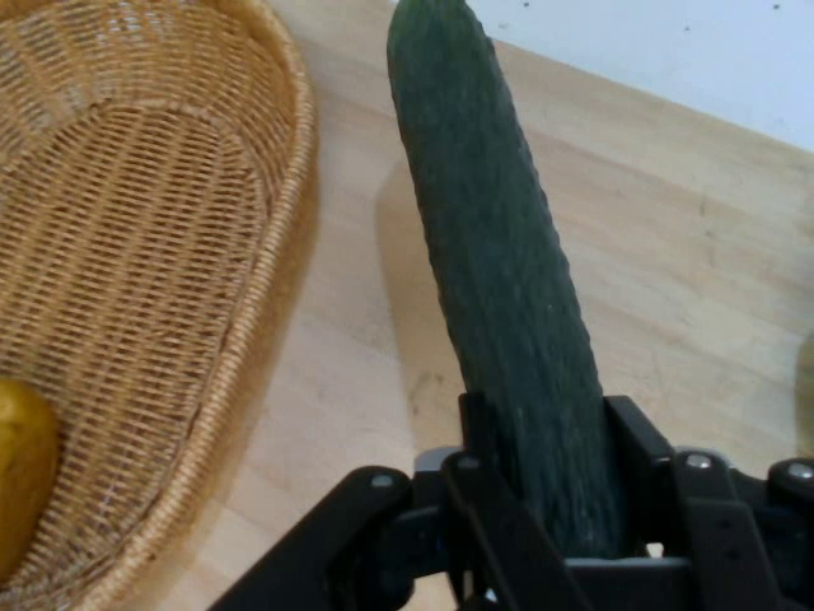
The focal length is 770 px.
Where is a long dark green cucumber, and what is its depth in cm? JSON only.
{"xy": [495, 266], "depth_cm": 18.0}
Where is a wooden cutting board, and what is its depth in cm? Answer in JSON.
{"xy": [712, 253], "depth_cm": 36.3}
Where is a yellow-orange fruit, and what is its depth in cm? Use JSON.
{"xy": [19, 470], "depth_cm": 33.4}
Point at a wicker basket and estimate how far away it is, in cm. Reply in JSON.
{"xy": [140, 231], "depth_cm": 41.4}
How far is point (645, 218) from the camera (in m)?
0.376
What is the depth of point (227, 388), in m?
0.292
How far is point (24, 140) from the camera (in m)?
0.450
